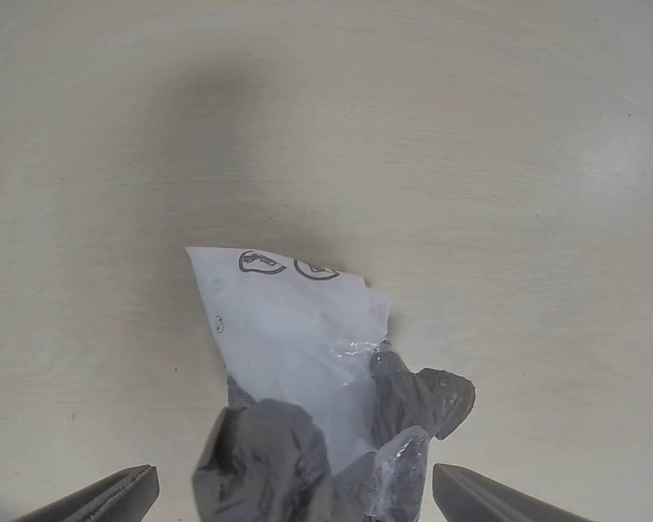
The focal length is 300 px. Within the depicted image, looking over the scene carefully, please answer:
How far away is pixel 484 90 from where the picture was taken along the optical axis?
0.22 m

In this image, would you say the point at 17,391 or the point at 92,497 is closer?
the point at 92,497

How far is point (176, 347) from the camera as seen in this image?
17.3 cm

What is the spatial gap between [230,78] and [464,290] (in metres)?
0.22

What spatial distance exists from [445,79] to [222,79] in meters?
0.17

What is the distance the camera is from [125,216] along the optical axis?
0.18 metres

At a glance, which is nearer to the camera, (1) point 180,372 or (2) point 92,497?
(2) point 92,497

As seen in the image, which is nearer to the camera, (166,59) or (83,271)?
(83,271)

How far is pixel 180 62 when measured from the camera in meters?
0.20

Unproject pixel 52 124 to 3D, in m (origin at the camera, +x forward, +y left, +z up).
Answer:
(0.179, 0.214, 0.125)

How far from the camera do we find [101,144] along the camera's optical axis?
0.18 m

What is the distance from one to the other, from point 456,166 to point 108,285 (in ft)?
0.84

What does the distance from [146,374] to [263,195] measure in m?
0.14

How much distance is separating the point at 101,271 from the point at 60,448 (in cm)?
15.2

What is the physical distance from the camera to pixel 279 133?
196mm

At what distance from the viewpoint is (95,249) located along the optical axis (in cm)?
17.3

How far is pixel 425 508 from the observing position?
0.18 m

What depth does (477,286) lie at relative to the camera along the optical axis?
202 mm

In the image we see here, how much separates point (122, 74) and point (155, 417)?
26.2cm

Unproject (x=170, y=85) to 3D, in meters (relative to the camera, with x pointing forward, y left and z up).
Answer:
(0.192, 0.108, 0.134)

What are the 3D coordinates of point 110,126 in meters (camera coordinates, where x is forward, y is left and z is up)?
(0.184, 0.154, 0.108)
